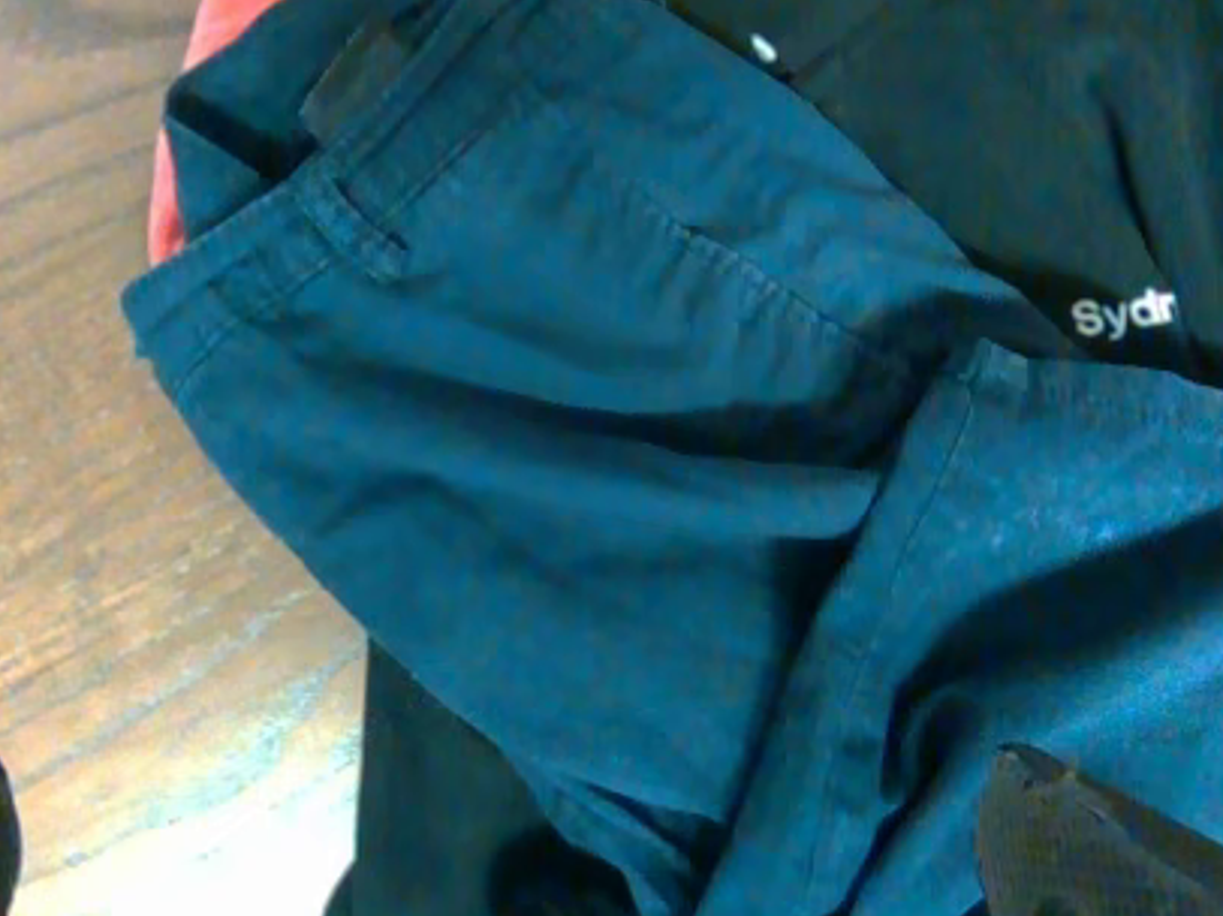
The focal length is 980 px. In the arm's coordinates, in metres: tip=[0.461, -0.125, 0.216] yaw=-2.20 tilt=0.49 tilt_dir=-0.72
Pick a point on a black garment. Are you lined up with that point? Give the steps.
Black garment: at (1082, 91)
Going straight down, the gripper lands at: (463, 645)
Gap right in the image: about 0.204 m
Gap up in the image: about 0.176 m
Image right, in the arm's axes = (cos(yaw), sin(yaw)) = (cos(-2.20), sin(-2.20)) = (-0.589, -0.808)
Image up, in the arm's axes = (-sin(yaw), cos(yaw)) = (0.808, -0.589)
Move = gap right * image right + gap up * image up = 0.204 * (-0.589, -0.808) + 0.176 * (0.808, -0.589) = (0.022, -0.268) m
Target = tip + move = (0.461, -0.125) + (0.022, -0.268) = (0.483, -0.393) m
Length of the move = sqrt(0.022^2 + (-0.268)^2) = 0.269 m
Lined up (within 0.02 m)? 0.269 >= 0.02, so no
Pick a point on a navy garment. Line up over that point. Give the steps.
Navy garment: at (715, 480)
Going straight down, the gripper lands at: (463, 645)
Gap right in the image: about 0.068 m
Gap up in the image: about 0.044 m
Image right, in the arm's axes = (cos(yaw), sin(yaw)) = (cos(-2.20), sin(-2.20)) = (-0.589, -0.808)
Image up, in the arm's axes = (-sin(yaw), cos(yaw)) = (0.808, -0.589)
Move = gap right * image right + gap up * image up = 0.068 * (-0.589, -0.808) + 0.044 * (0.808, -0.589) = (-0.004, -0.081) m
Target = tip + move = (0.461, -0.125) + (-0.004, -0.081) = (0.457, -0.206) m
Length of the move = sqrt((-0.004)^2 + (-0.081)^2) = 0.081 m
Lined up already (within 0.02 m)? 0.081 >= 0.02, so no
